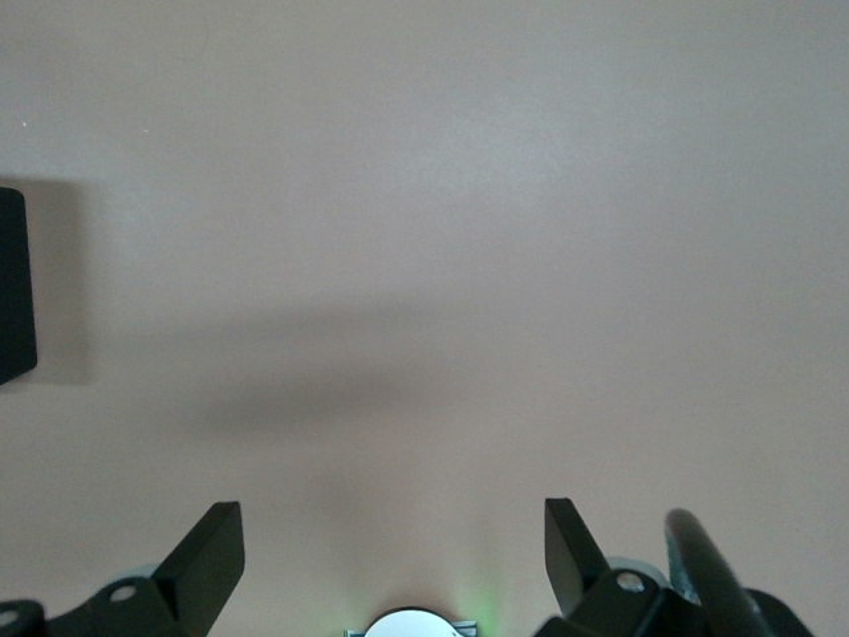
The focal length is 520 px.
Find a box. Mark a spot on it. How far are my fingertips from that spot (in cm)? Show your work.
Where the fingertips would meet: at (394, 507), depth ≈ 16.4 cm
Box: at (11, 285), depth ≈ 60.5 cm
Forward = object depth − fingertip depth = 60.5 − 16.4 = 44.1 cm
Right of the fingertips ≈ -48.5 cm
Down from the fingertips ≈ -10.1 cm
Straight-line distance = √(forward² + right² + down²) = √(44.1² + (-48.5)² + (-10.1)²) = 66.3 cm
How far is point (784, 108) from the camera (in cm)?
58.8
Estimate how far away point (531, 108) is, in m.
0.592
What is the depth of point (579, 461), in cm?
67.8
